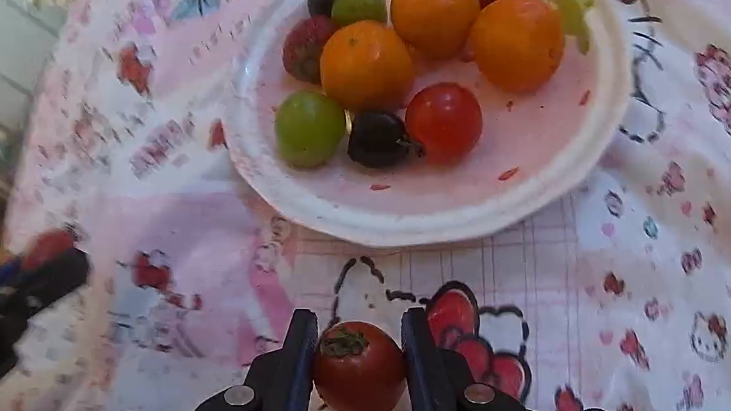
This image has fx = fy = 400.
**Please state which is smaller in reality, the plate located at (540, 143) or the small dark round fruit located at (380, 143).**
small dark round fruit

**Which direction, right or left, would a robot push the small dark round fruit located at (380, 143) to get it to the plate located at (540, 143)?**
right

